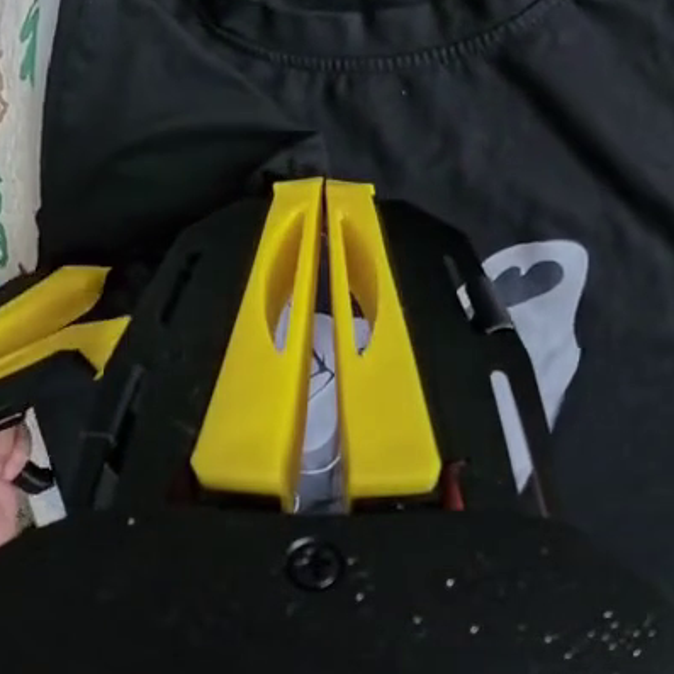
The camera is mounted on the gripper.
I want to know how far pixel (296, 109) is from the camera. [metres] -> 0.184
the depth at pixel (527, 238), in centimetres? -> 17.2
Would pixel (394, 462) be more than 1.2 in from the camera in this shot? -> yes
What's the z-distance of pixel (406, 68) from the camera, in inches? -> 6.4
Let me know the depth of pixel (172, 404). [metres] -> 0.072
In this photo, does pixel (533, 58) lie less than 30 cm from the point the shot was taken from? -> yes
